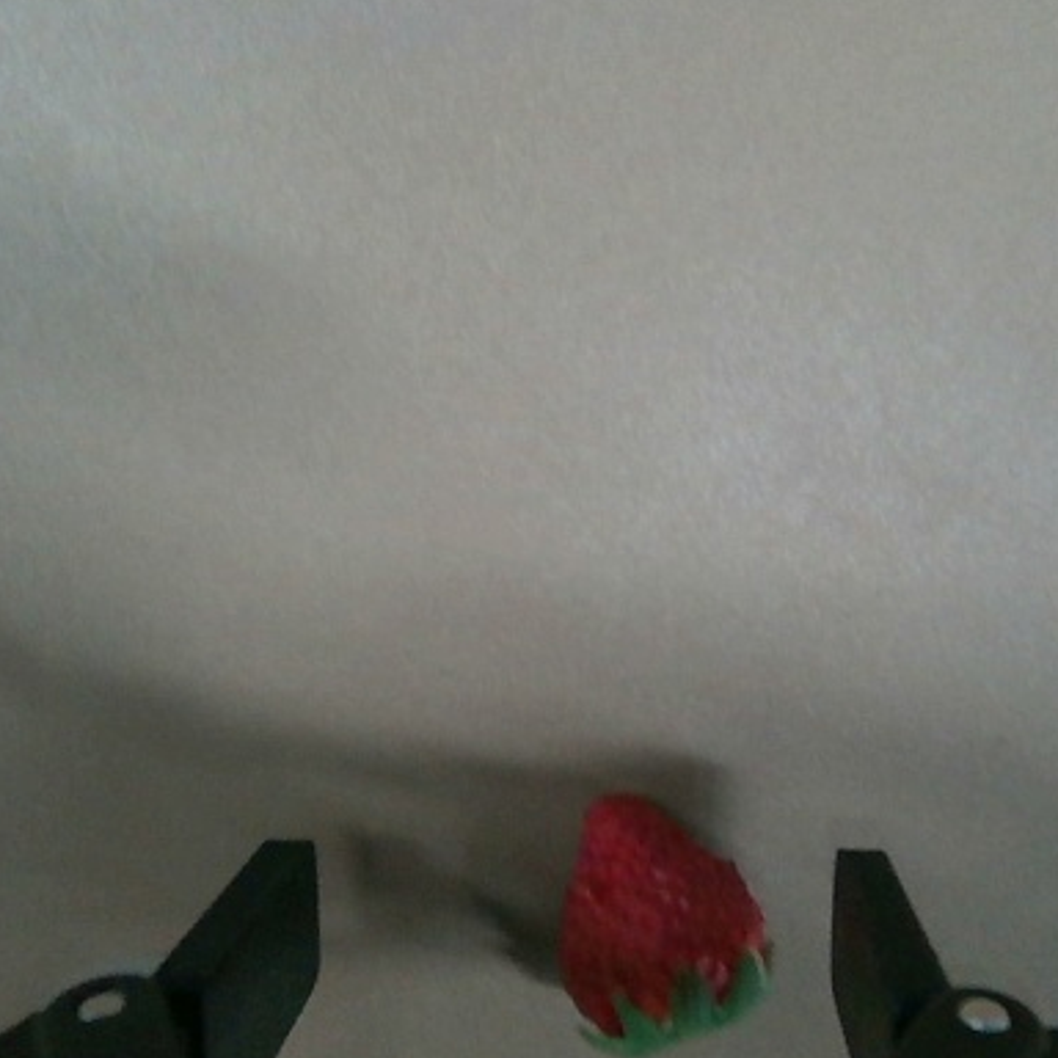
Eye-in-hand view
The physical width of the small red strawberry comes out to 27 millimeters.
